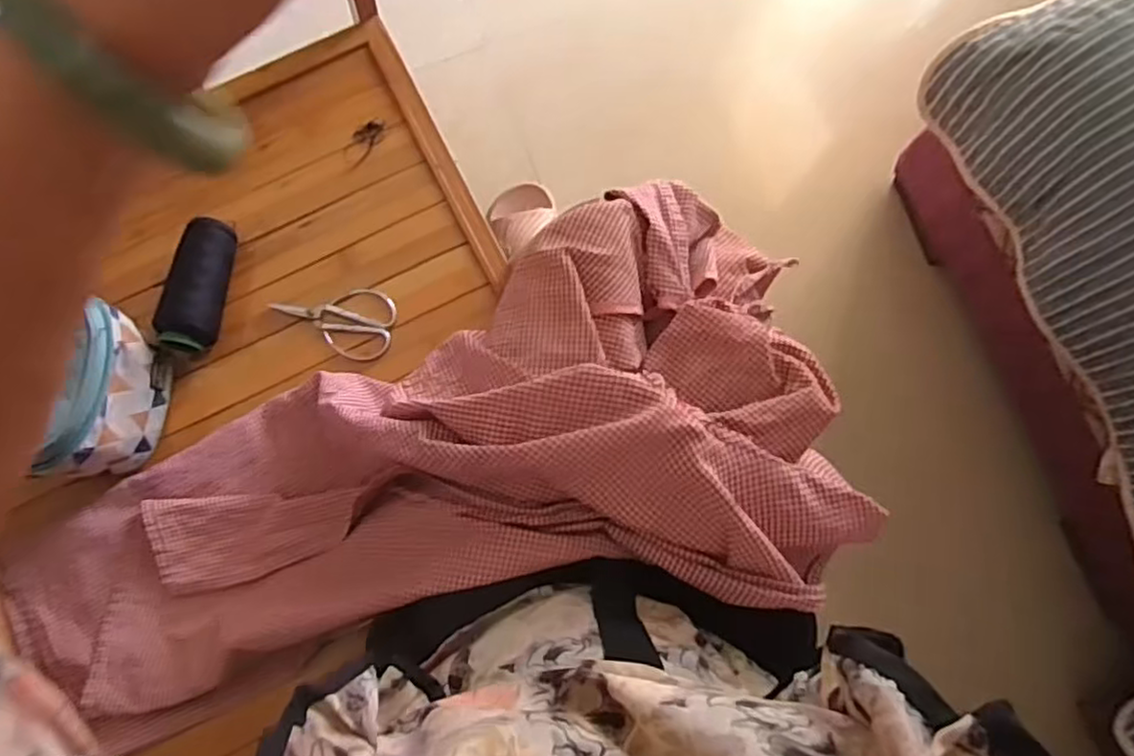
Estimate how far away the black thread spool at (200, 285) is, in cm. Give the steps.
Opposite edges: (213, 217), (179, 350)
Physical span ≈ 12.7 cm
Span in pixels = sqrt((213 - 179)^2 + (350 - 217)^2) = 137 px
Focal length ≈ 690 px
Distance from the camera = focal length * physical span / span in pixels = 690 * 12.7 / 137 = 64.0 cm
